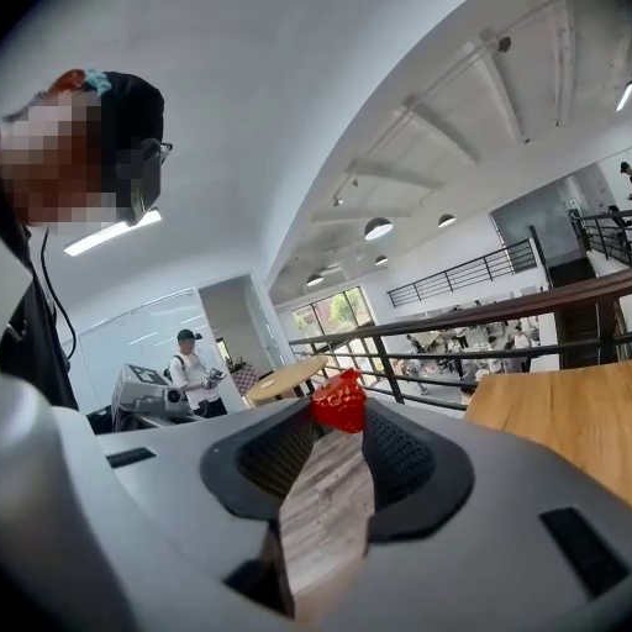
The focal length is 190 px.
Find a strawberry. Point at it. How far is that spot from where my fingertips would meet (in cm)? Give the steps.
Where the fingertips would meet: pixel (327, 403), depth ≈ 10.7 cm
Strawberry: pixel (341, 400), depth ≈ 10.9 cm
Ahead = object depth - fingertip depth = 10.9 - 10.7 = 0.2 cm
Right of the fingertips ≈ 0.9 cm
Down from the fingertips ≈ 0.0 cm
Straight-line distance = sqrt(ahead^2 + right^2 + down^2) = sqrt(0.2^2 + 0.9^2 + 0.0^2) = 0.9 cm
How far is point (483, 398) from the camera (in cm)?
41.3
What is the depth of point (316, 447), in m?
1.229
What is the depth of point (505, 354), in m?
0.527
